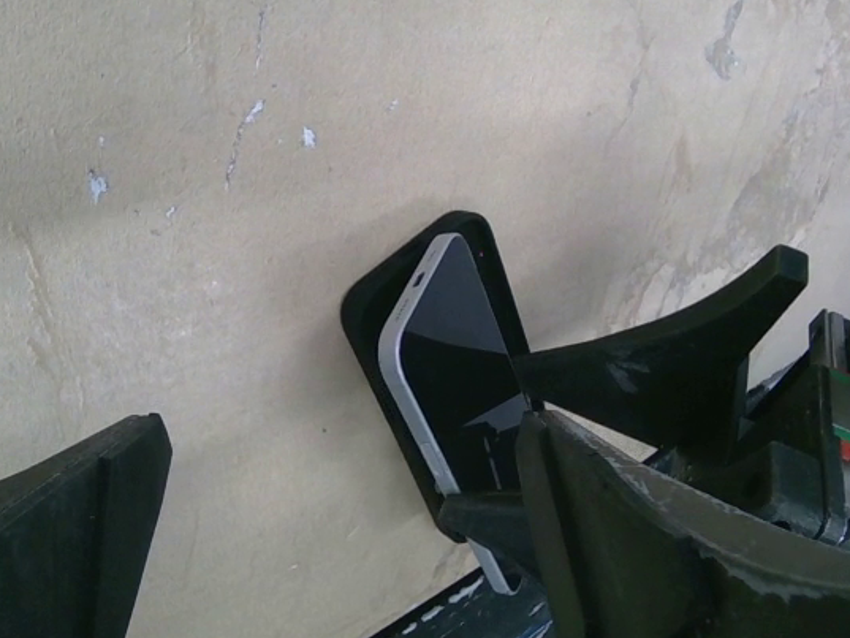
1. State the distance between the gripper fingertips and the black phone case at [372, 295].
112 millimetres
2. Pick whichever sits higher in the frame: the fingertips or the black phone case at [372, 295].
the black phone case at [372, 295]
